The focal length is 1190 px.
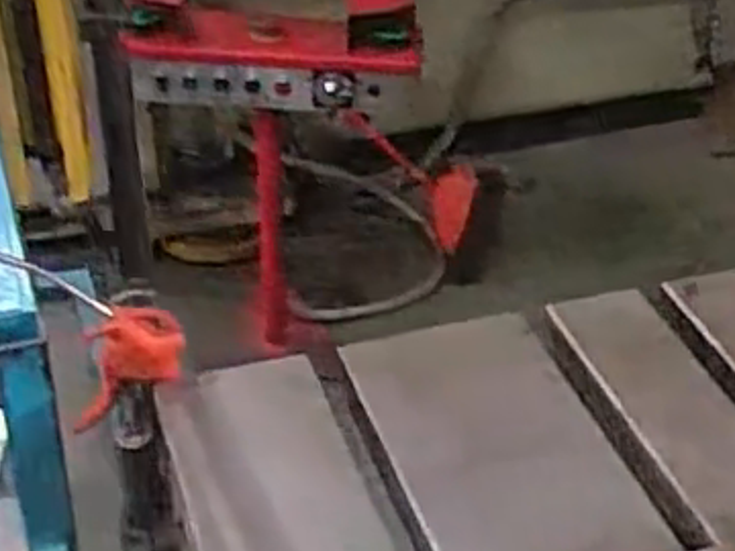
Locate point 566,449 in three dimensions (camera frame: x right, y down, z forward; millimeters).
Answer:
(131, 115, 784)

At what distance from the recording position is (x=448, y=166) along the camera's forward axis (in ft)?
8.014

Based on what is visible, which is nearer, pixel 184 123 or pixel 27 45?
pixel 27 45

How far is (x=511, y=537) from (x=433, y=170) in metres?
1.647

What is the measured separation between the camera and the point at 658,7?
2.201 m

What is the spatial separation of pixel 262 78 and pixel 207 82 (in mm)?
81

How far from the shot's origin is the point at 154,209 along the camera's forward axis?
7.486 ft

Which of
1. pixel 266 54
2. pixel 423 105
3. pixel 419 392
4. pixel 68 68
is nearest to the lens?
pixel 68 68

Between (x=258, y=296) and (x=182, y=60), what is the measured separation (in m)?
0.661

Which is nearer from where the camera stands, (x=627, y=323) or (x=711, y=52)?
(x=627, y=323)

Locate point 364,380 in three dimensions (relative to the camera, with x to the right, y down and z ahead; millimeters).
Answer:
(-2, 73, 825)

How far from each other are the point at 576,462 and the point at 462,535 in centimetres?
9.5

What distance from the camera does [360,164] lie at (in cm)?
232.6

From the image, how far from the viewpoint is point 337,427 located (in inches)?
31.71

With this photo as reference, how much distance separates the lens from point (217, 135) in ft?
7.321

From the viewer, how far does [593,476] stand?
76.4 centimetres

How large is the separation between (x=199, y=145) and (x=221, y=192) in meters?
0.099

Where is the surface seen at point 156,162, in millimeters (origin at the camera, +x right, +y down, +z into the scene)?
(-400, -215, 2257)

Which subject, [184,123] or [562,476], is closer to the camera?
[562,476]

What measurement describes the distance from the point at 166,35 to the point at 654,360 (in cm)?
104.7

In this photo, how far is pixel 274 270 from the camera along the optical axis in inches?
91.34

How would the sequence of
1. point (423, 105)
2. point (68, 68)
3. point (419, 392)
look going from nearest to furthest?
point (68, 68), point (419, 392), point (423, 105)

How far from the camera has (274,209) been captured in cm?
232.9
